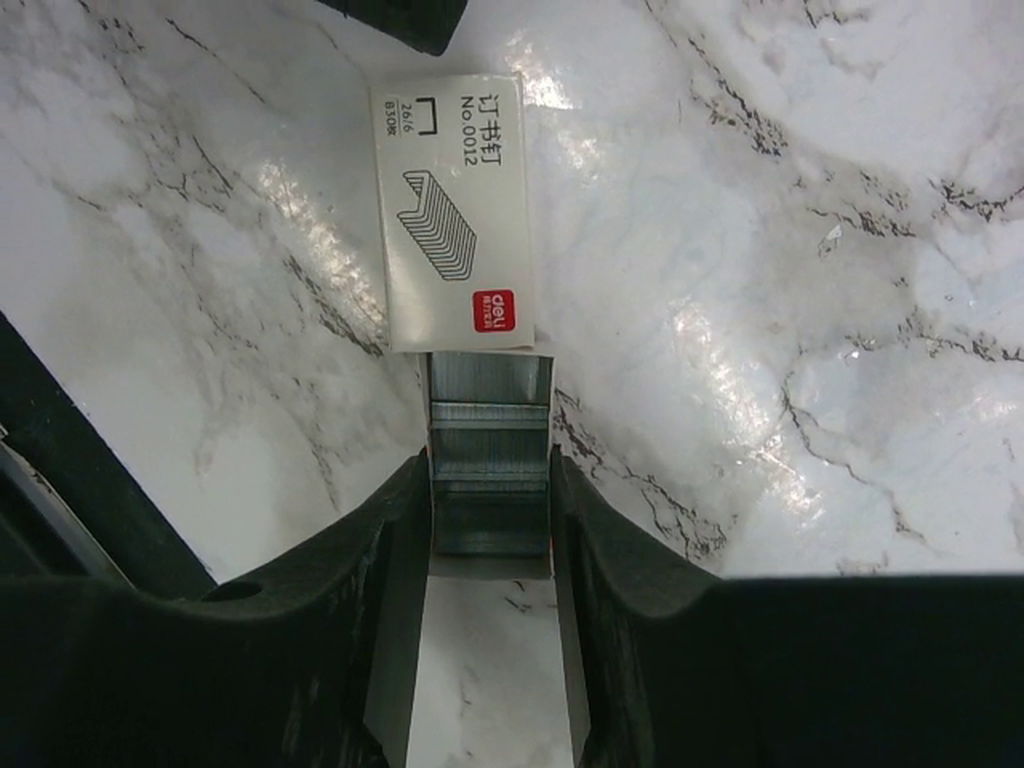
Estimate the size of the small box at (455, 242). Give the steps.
Actual span ~ 5.3 cm
Edges: (445, 79), (462, 349)
Span in the image = sqrt((462 - 445)**2 + (349 - 79)**2) = 271 px
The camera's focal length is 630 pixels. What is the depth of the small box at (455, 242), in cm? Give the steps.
Depth = focal length * actual span / span in the image = 630 * 5.3 / 271 = 12.3 cm
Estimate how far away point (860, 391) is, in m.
0.15
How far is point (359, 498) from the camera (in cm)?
15.7
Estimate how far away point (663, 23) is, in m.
0.13
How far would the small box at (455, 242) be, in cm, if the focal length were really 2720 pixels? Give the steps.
Depth = focal length * actual span / span in the image = 2720 * 5.3 / 271 = 53.2 cm
